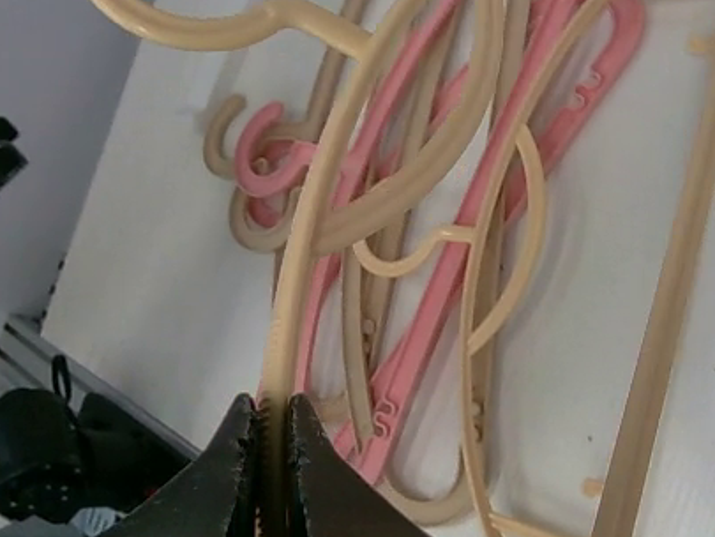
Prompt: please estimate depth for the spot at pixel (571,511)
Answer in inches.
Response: about 14.5 inches

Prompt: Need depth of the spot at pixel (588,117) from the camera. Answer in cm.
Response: about 41.8 centimetres

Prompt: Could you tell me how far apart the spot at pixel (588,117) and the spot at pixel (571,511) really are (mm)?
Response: about 221 millimetres

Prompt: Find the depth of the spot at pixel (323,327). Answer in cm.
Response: about 48.8 centimetres

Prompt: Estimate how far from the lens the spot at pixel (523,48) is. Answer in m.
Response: about 0.444 metres

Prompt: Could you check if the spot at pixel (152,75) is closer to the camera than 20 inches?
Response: no

